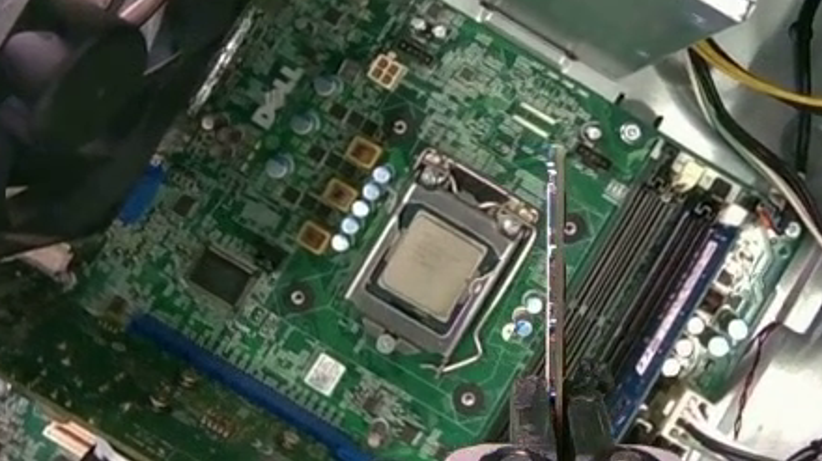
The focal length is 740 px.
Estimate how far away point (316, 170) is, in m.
0.283
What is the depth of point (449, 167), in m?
0.281
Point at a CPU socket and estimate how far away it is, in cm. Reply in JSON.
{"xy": [458, 232], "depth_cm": 27.8}
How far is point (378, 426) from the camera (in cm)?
27.9
